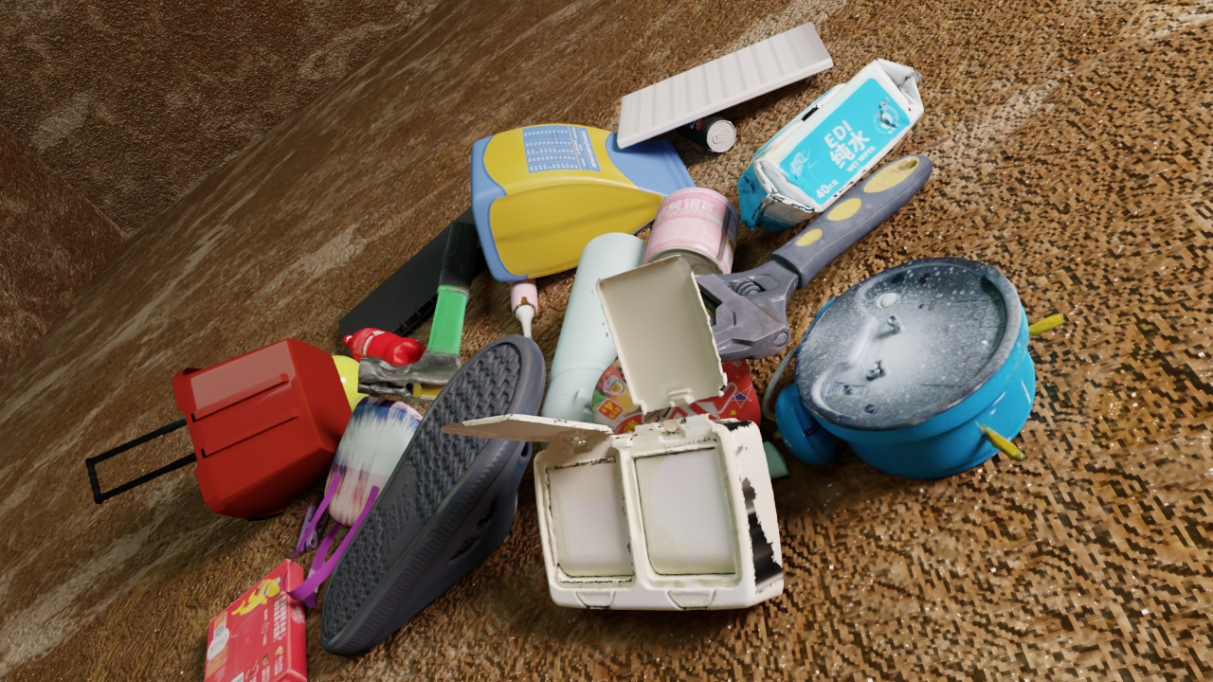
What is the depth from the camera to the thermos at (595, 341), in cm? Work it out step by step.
Opposite edges: (617, 233), (568, 420)
Actual size across the line of sight ≈ 14.4 cm
Apparent size = √((617 − 568)² + (420 − 233)²) = 193 px
Focal length ≈ 870 px
Depth = focal length × actual size / apparent size = 870 × 14.4 / 193 = 64.9 cm
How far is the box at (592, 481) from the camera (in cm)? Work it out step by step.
Opposite edges: (605, 278), (746, 607)
Actual size across the line of sight ≈ 18.8 cm
Apparent size = √((746 − 605)² + (607 − 278)²) = 358 px
Depth = focal length × actual size / apparent size = 870 × 18.8 / 358 = 45.7 cm
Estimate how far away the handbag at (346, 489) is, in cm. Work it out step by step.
Opposite edges: (399, 401), (291, 598)
Actual size across the line of sight ≈ 18.3 cm
Apparent size = √((399 − 291)² + (598 − 401)²) = 225 px
Depth = focal length × actual size / apparent size = 870 × 18.3 / 225 = 70.8 cm
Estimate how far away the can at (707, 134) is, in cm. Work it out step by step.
Opposite edges: (685, 124), (732, 147)
Actual size across the line of sight ≈ 5.1 cm
Apparent size = √((732 − 685)² + (147 − 124)²) = 52 px
Depth = focal length × actual size / apparent size = 870 × 5.1 / 52 = 85.3 cm
